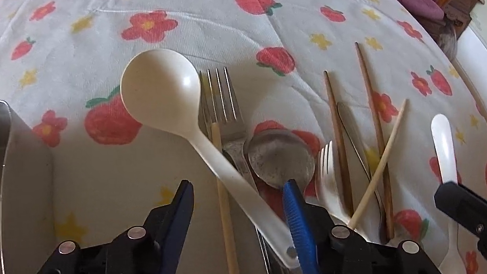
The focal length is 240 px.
real distance the metal fork located at (220,106) to the white spoon located at (159,81) (centimeters): 5
required jaw opening for the round spoon located at (280,156) (centimeters): 5
depth at the metal fork located at (220,106) (centimeters): 18
